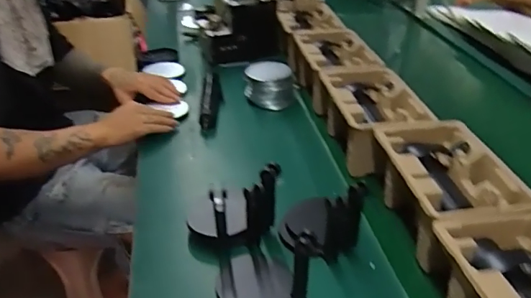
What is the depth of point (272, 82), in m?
0.99
